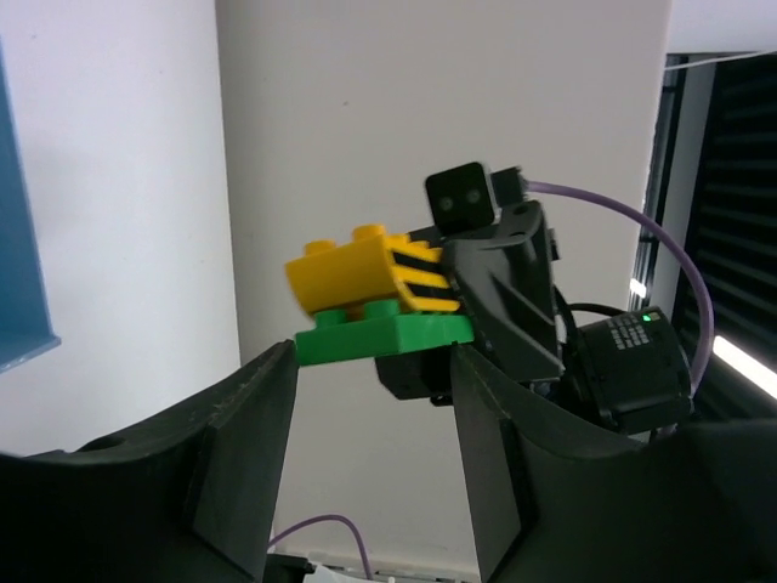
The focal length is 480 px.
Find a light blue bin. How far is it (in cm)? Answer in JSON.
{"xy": [28, 337], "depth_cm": 27.2}
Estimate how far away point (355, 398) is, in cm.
76.5
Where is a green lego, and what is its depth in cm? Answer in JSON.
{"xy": [386, 333], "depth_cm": 11.9}
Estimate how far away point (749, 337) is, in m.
2.71
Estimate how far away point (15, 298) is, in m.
0.27
